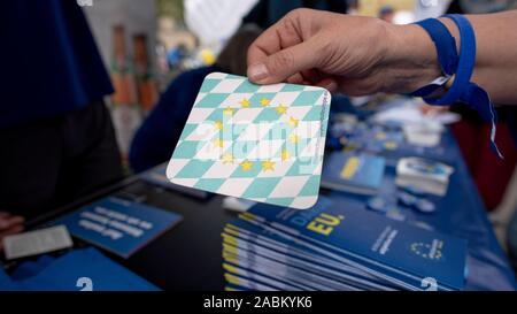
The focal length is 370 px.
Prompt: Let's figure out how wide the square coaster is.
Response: 0.096 meters

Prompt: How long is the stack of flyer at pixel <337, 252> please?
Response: 0.174 meters

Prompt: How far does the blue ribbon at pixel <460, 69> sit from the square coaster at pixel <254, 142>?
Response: 0.184 meters

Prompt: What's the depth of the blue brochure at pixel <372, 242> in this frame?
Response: 0.266 meters

